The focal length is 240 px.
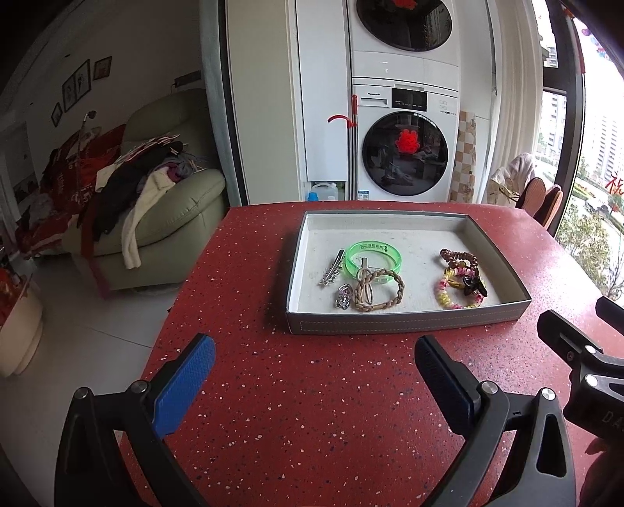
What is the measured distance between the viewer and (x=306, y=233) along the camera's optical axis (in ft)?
1.242

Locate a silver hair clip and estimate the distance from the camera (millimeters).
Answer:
(332, 269), 304 millimeters

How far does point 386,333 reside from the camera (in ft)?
0.773

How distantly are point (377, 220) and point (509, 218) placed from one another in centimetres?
35.7

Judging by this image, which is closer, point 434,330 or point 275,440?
point 275,440

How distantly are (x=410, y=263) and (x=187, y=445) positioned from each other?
0.339 meters

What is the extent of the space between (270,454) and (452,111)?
1483mm

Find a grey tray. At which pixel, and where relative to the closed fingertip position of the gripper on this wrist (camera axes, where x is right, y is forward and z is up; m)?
[406,323], offset (0.090, 0.089, -0.020)

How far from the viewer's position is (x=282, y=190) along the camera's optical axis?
1068 millimetres

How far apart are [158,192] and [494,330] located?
1.137 metres

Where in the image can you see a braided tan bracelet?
(380, 295)

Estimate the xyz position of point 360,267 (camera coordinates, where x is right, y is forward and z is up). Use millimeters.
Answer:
(55, 285, -1)

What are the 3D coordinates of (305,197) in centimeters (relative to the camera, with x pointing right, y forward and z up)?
(-4.9, 128.5, 38.1)

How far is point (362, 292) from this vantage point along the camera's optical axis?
0.885 ft

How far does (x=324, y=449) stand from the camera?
0.495 ft

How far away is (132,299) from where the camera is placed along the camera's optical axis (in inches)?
41.59

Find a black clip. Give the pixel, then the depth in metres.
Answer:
(472,285), 0.245 metres

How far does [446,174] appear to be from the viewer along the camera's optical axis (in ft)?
3.864

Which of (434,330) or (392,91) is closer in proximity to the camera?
(434,330)

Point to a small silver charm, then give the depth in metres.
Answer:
(343, 298), 0.265 metres

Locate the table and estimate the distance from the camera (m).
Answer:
(312,410), 0.179 m

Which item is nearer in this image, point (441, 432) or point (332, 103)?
point (441, 432)

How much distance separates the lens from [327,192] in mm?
1339
